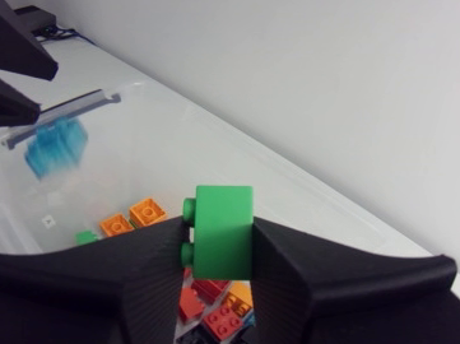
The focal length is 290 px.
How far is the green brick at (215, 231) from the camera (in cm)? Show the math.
True size ~ 3.1 cm
Opposite edges: (215, 279), (217, 184)
Size in pixels = sqrt((217 - 215)**2 + (279 - 184)**2) = 95 px
Depth = focal length * true size / size in pixels = 290 * 3.1 / 95 = 9.5 cm
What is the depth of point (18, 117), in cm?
10.9
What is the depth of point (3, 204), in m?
0.136
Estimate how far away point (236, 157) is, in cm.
49.6
